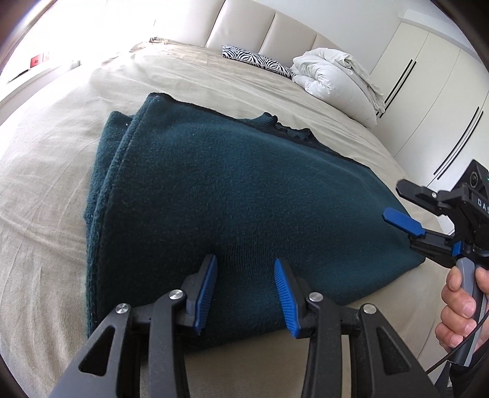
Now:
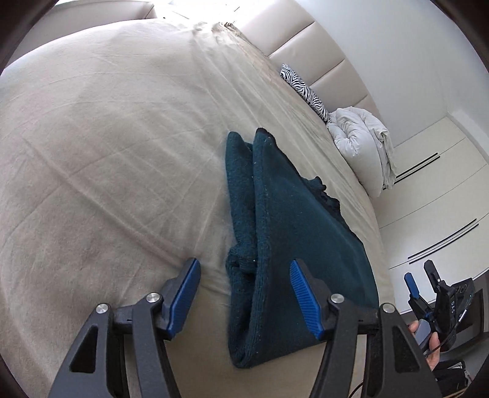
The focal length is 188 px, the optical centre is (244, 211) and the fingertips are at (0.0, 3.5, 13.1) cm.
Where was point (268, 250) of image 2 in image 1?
[106, 199]
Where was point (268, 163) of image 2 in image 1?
[153, 118]
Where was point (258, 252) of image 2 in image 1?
[96, 205]
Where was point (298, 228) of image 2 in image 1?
[200, 166]
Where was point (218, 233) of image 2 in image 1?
[82, 203]
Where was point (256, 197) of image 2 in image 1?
[116, 152]
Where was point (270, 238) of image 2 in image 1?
[115, 186]
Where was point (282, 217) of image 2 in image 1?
[161, 160]
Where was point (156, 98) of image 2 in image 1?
[49, 129]
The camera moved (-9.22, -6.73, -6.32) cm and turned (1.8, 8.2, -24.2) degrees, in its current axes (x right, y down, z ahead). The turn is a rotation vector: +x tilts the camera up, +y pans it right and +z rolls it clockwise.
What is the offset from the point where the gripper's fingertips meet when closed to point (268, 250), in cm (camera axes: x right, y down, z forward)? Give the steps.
In image 1: (106, 199)
Lens distortion: too large to triangulate
Depth by eye ≈ 13.8 cm
Right of the camera = (x - centre x) × depth / focal length = (268 - 244) × 13.8 / 188 = 1.8 cm
Down from the camera = (y - centre y) × depth / focal length = (250 - 211) × 13.8 / 188 = 2.9 cm
From the fingertips = (right, down, depth) - fingertips = (1.8, 2.9, 13.8) - (0.0, 3.5, 13.1) = (1.8, -0.6, 0.7) cm
Is that point where the fingertips would close? maybe
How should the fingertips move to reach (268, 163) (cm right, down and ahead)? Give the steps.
In image 1: (153, 118)
Lens distortion: too large to triangulate
Depth by eye ≈ 20.7 cm
Right of the camera ≈ 2.8 cm
Down from the camera ≈ -5.5 cm
From the fingertips = (right, down, depth) - fingertips = (2.8, -5.5, 20.7) - (0.0, 3.5, 13.1) = (2.8, -9.0, 7.6) cm
Is that point where the fingertips would close? no
